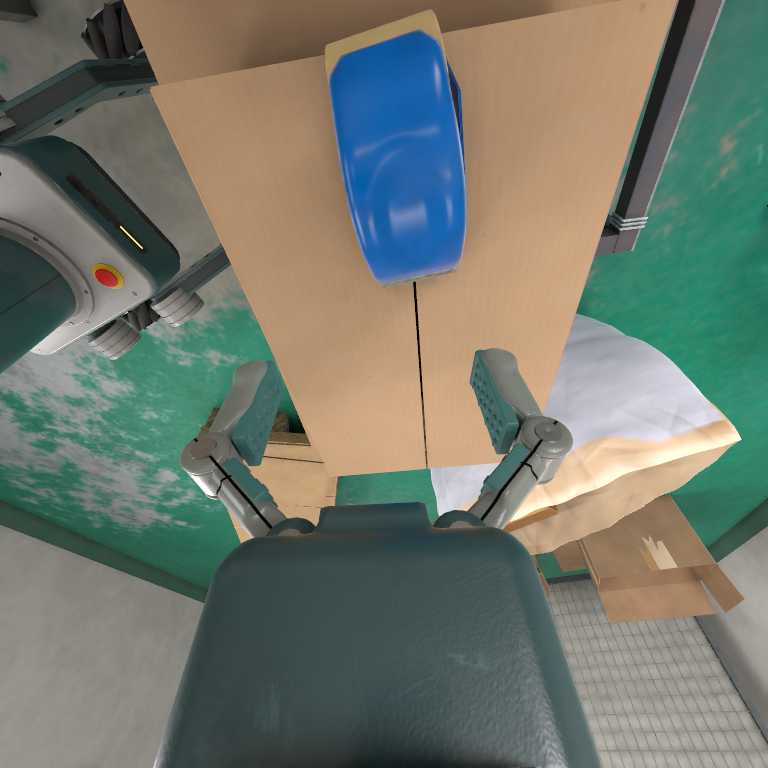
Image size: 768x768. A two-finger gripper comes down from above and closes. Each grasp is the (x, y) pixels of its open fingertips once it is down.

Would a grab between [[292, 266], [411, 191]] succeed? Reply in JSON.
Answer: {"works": false, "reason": "finger_hits_object"}

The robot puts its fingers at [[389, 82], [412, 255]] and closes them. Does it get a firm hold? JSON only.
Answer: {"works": false, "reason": "too_narrow"}

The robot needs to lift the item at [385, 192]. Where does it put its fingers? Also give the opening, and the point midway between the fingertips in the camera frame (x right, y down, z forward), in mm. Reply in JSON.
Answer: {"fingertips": [[331, 201], [478, 163]], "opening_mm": 77, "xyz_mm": [10, -103, 167]}

